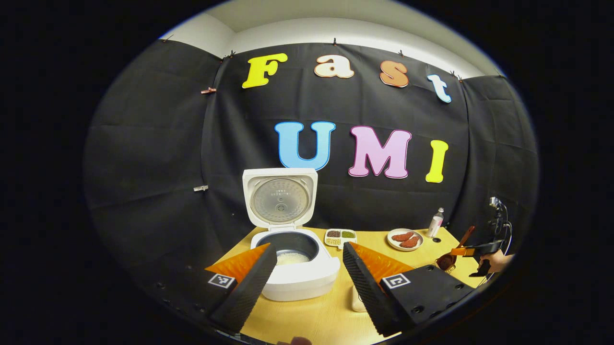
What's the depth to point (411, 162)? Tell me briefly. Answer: The distance from the camera to point (411, 162) is 73.9 cm.
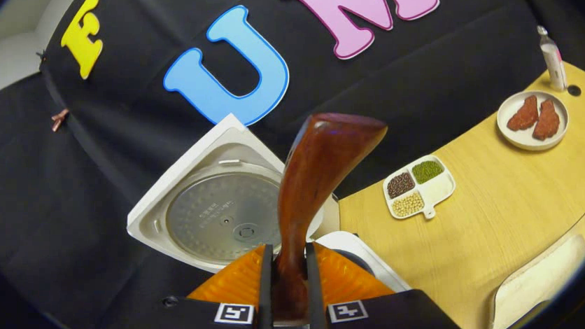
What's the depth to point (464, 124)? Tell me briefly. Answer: The distance from the camera to point (464, 124) is 53.3 cm.
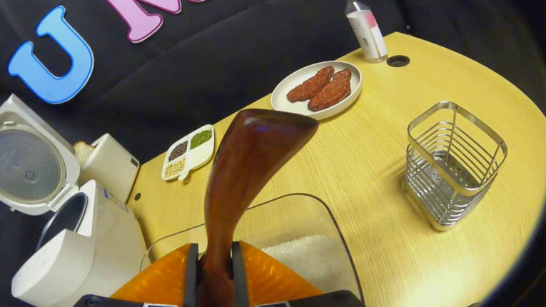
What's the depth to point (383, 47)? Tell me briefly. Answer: The distance from the camera to point (383, 47) is 42.2 cm.
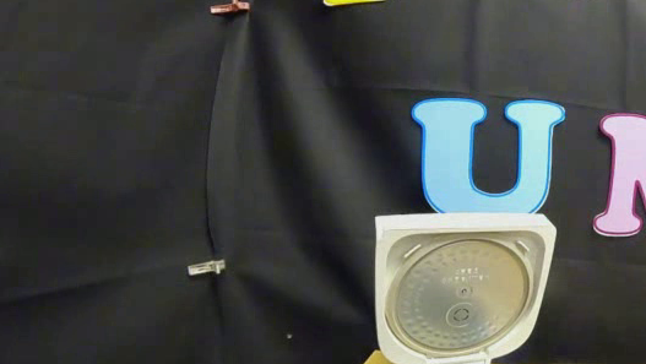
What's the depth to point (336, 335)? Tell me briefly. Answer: The distance from the camera to point (336, 335) is 93.9 cm.
